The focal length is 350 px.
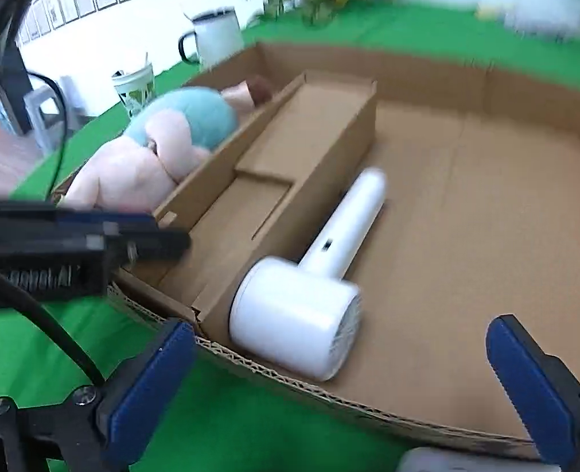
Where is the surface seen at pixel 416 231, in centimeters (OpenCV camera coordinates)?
(9.5, -0.3, 25.4)

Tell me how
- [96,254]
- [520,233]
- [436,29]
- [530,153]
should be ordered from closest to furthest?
[96,254] < [520,233] < [530,153] < [436,29]

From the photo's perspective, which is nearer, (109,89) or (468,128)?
(468,128)

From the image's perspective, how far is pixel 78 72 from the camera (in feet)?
6.573

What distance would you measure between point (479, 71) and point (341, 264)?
0.857ft

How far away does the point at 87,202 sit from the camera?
0.202m

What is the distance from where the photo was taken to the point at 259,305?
6.68 inches

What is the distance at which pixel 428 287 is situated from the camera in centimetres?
22.0

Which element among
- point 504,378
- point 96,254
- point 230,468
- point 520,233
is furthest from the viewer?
point 520,233

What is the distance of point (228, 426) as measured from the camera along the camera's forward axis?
184 mm

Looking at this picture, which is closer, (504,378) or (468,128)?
(504,378)

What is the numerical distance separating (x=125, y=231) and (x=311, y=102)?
21.5 cm

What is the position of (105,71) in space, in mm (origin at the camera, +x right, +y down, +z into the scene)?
(-1221, -1008, 1855)

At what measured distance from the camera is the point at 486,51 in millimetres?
523

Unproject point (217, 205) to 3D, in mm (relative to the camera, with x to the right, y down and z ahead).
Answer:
(-54, -22, 257)

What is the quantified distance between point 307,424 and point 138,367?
0.427ft

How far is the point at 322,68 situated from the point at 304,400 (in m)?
0.355

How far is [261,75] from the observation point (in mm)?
423

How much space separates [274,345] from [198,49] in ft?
1.735

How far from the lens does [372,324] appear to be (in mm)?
211

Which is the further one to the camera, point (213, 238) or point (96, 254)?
point (213, 238)

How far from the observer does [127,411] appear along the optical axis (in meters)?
0.069

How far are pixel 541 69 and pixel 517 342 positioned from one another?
630mm
